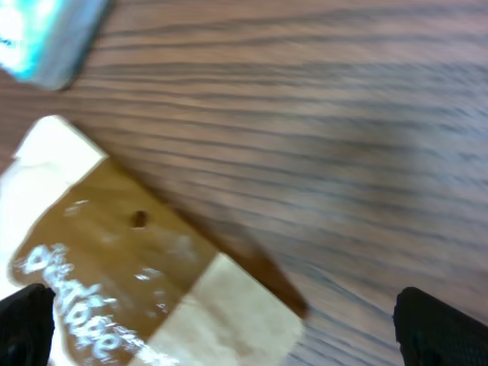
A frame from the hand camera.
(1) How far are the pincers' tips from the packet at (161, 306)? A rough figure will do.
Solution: about 63 millimeters
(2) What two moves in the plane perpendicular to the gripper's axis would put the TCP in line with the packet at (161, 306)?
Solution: left: 30 millimeters, down: 40 millimeters
